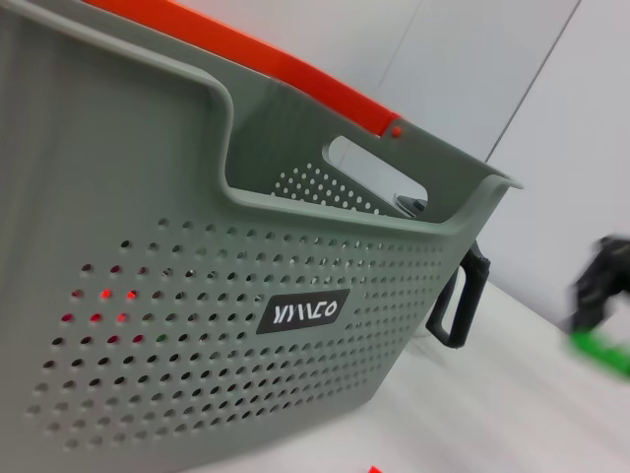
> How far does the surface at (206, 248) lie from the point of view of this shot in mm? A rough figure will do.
228 millimetres
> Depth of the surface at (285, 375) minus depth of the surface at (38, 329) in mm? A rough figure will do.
110 millimetres
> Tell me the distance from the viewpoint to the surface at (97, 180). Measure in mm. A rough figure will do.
184 millimetres
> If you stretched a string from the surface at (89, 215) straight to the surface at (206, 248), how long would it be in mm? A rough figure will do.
50 millimetres
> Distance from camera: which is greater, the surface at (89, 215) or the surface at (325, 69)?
the surface at (325, 69)
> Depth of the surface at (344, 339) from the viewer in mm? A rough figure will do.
338 millimetres
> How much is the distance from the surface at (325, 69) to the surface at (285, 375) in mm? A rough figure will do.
366 millimetres
